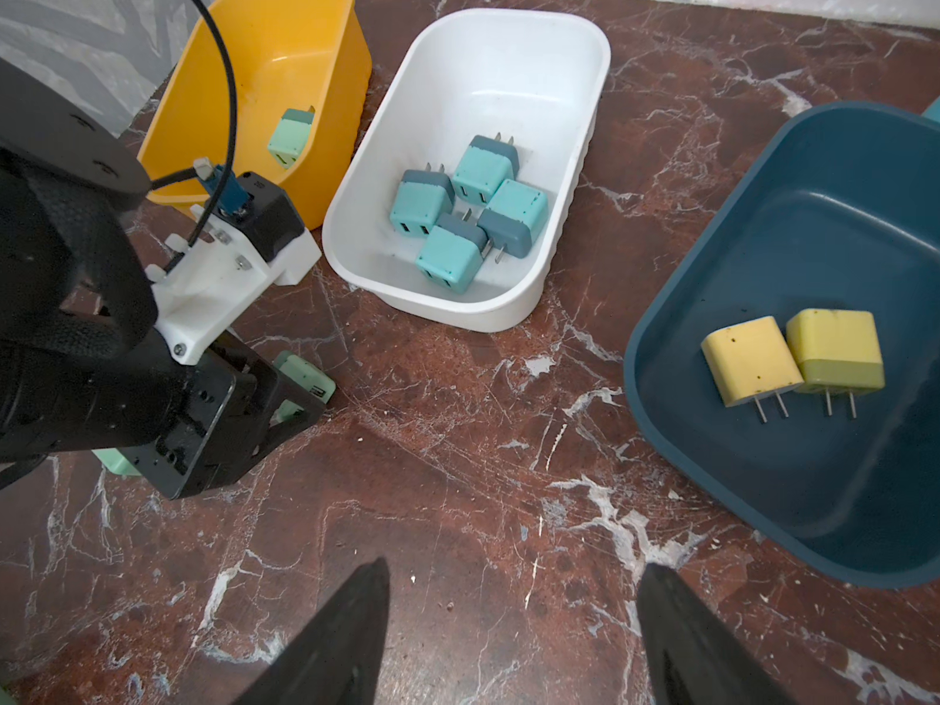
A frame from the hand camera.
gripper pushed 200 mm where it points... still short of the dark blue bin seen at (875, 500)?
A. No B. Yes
A

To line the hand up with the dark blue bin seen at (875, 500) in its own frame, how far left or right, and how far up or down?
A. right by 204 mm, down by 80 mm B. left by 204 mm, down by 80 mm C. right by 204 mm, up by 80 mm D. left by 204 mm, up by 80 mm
A

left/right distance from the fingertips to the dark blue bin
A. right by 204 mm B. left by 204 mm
A

